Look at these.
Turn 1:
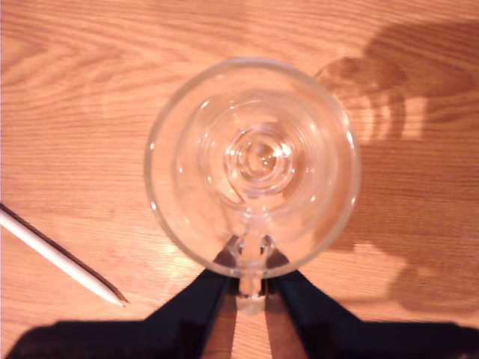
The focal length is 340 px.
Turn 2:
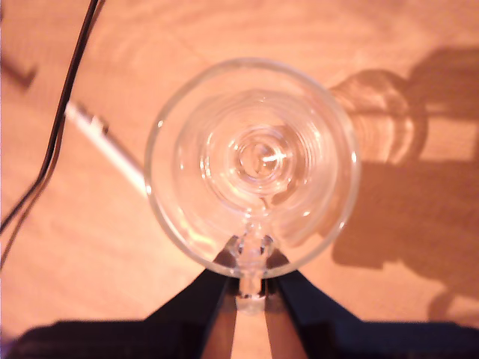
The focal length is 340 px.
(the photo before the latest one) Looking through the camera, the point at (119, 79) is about 0.230 m away.
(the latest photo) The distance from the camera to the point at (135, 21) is 0.238 m.
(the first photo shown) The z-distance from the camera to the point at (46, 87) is 0.237 m.
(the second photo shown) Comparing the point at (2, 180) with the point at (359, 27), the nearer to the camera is the point at (359, 27).
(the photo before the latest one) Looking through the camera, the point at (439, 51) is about 0.202 m away.
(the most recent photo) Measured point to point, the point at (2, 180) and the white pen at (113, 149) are 0.104 m apart.
